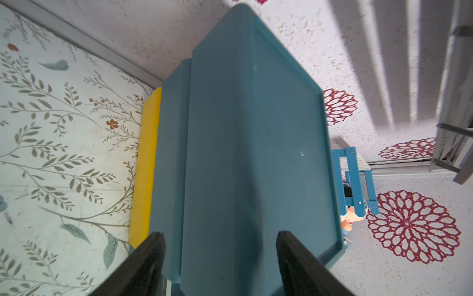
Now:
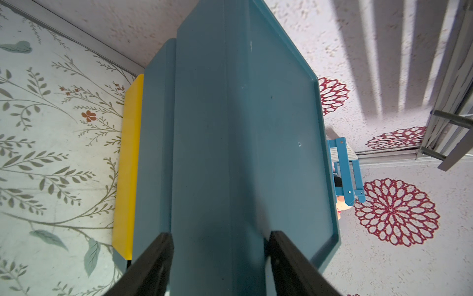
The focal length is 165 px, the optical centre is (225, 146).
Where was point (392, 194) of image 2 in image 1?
[408, 207]
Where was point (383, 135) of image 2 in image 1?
[397, 146]
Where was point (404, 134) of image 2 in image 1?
[419, 145]
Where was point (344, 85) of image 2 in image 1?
[352, 96]
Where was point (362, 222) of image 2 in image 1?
[376, 235]
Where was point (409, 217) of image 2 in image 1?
[427, 232]
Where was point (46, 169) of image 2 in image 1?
[75, 170]
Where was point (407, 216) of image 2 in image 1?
[425, 231]
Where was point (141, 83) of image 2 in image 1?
[159, 95]
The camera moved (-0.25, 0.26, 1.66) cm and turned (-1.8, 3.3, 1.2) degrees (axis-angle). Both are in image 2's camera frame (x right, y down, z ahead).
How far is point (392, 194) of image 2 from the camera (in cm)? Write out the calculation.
Match in image 1: (408, 207)
Lens distortion: small
Without the rotation = (408, 207) rotated by (1.8, -3.3, -1.2) degrees = (387, 194)
Disparity in x = 387 − 392 = -5 px, too small to triangulate
Depth ≈ 62.8 cm
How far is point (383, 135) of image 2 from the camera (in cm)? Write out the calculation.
Match in image 1: (397, 146)
Lens distortion: small
Without the rotation = (397, 146) rotated by (1.8, -3.3, -1.2) degrees = (378, 138)
Disparity in x = 378 − 383 = -5 px, too small to triangulate
Depth ≈ 50.4 cm
